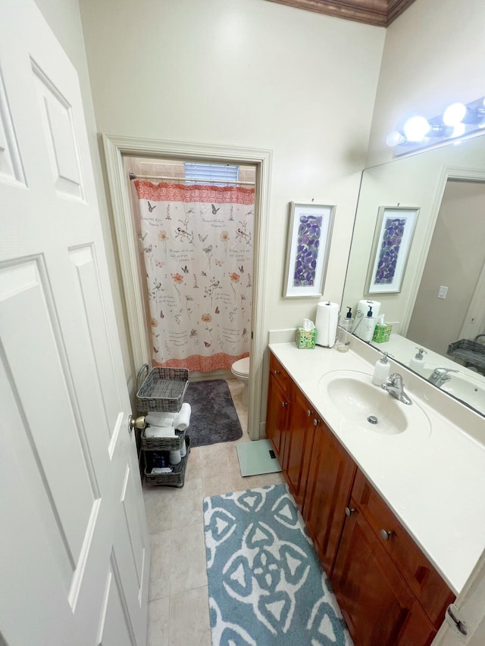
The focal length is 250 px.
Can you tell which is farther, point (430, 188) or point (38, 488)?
point (430, 188)

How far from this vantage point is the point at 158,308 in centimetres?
229

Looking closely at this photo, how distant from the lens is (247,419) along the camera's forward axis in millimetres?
2148

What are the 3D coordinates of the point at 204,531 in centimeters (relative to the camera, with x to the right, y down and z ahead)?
(-21, 114, 139)

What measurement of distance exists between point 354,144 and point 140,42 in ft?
3.83

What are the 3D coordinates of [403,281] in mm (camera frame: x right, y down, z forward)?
(865, -224, 1363)

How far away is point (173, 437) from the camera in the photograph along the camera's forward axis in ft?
4.93

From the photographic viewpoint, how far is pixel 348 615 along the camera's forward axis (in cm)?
100

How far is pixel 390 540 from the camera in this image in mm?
758

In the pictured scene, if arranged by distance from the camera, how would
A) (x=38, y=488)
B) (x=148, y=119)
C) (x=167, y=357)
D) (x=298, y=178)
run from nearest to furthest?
(x=38, y=488) < (x=148, y=119) < (x=298, y=178) < (x=167, y=357)

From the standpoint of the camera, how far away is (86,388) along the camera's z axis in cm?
58

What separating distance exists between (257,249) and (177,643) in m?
1.84

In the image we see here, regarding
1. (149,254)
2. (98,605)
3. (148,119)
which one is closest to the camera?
(98,605)

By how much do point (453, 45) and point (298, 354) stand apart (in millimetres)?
1528

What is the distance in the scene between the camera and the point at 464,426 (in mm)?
1002

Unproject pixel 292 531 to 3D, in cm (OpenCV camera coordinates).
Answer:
(27, 114, 139)

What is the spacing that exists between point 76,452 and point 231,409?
6.36 ft

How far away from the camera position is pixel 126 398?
956 millimetres

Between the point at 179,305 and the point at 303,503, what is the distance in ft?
5.82

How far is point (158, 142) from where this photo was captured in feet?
4.10

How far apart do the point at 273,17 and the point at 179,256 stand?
1509 millimetres

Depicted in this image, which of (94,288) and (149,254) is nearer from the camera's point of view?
(94,288)

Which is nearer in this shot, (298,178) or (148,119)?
(148,119)
